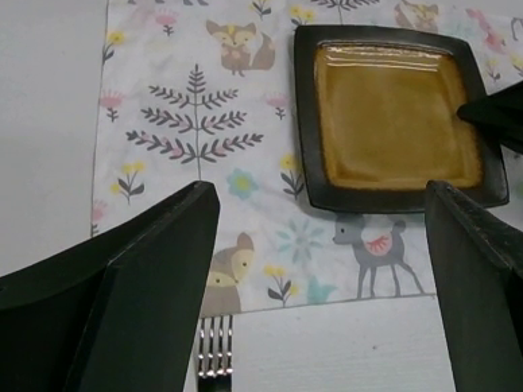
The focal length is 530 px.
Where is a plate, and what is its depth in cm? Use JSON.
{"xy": [380, 92], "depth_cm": 53.6}
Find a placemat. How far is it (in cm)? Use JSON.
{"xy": [194, 105], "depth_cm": 45.6}
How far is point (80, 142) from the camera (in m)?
0.41
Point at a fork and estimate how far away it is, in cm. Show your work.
Pixel: (216, 330)
Edges: (197, 381), (231, 381)
Apparent size = 231 - 197 = 34 px
Actual size ≈ 2.3 cm
Depth = focal length × actual size / apparent size = 530 × 2.3 / 34 = 35.9 cm
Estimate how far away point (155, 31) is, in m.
0.48
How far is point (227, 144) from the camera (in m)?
0.45
